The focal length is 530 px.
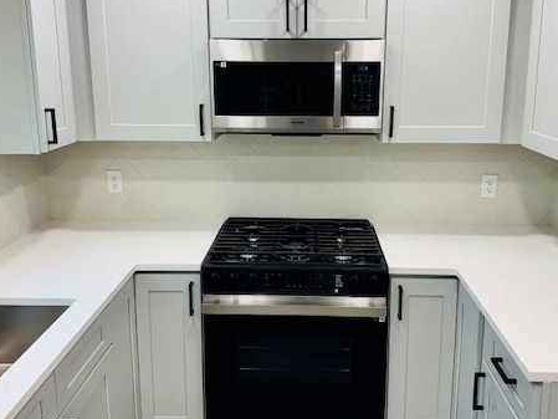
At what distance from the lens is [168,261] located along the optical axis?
2.21m

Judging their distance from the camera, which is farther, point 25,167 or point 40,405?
point 25,167

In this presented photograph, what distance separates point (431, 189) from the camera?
2.63m

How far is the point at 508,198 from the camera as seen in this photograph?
2.61 metres

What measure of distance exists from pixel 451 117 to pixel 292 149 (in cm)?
79

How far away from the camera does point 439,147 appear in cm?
257

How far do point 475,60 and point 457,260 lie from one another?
0.85m

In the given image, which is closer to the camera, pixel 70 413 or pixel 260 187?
pixel 70 413

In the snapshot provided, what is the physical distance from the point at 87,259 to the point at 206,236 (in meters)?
0.53

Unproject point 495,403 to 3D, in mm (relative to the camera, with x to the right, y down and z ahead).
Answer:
(712, 635, 1751)

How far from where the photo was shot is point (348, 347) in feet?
7.16

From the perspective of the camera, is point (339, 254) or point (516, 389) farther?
point (339, 254)

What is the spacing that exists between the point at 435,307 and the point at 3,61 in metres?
1.92

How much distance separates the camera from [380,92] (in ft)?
7.12

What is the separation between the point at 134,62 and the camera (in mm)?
2256

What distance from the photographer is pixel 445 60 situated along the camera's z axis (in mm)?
2170

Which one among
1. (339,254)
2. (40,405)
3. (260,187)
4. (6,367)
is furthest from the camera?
(260,187)

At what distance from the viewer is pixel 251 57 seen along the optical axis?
216 cm

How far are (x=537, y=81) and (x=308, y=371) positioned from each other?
4.96 ft

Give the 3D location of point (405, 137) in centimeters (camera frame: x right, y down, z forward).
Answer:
(56, -32, 228)

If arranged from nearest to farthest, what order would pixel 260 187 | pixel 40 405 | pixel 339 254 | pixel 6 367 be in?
pixel 40 405, pixel 6 367, pixel 339 254, pixel 260 187

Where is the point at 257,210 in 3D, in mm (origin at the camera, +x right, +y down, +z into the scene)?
(-106, 4, 2714)

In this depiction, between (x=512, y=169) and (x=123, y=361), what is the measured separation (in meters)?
1.99
